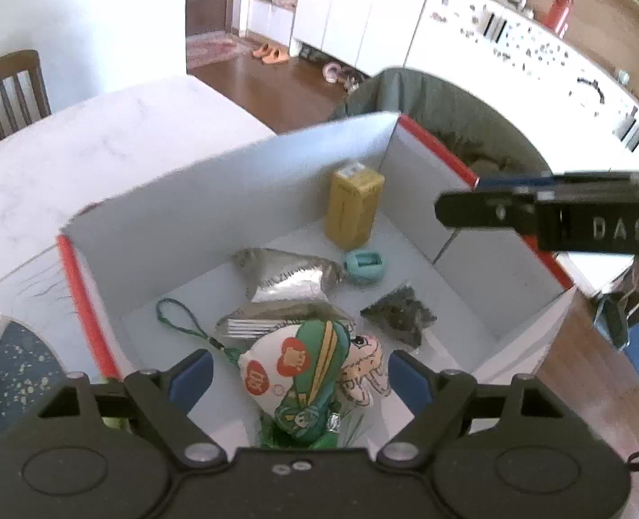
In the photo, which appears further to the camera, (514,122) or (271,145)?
(514,122)

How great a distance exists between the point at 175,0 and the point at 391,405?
1.328 meters

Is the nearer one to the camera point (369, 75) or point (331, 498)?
point (331, 498)

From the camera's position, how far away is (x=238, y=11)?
230.3 centimetres

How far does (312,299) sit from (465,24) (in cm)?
176.8

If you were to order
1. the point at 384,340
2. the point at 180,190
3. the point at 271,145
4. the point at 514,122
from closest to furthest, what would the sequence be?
the point at 180,190
the point at 271,145
the point at 384,340
the point at 514,122

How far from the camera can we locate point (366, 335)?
243mm

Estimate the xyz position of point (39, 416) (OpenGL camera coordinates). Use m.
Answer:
(-0.070, -0.039, -0.055)

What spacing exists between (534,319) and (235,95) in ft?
6.750

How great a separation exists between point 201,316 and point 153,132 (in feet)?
0.882

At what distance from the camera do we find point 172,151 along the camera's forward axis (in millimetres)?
355

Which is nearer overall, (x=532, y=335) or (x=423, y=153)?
(x=532, y=335)

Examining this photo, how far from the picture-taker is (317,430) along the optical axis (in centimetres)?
18.9

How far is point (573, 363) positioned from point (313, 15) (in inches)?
102.80

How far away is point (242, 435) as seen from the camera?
20.5 cm

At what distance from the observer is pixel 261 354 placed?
0.653 feet

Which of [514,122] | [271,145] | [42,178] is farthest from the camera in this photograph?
[514,122]

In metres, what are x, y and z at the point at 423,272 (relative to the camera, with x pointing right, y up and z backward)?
(0.102, -0.012, -0.317)

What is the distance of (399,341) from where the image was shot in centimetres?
26.7

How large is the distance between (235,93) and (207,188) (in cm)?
198.6

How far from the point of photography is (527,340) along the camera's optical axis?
21.3 cm

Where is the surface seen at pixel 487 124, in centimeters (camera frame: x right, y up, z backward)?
(31.2, 25.3, -53.3)

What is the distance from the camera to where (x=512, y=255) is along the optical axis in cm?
24.3
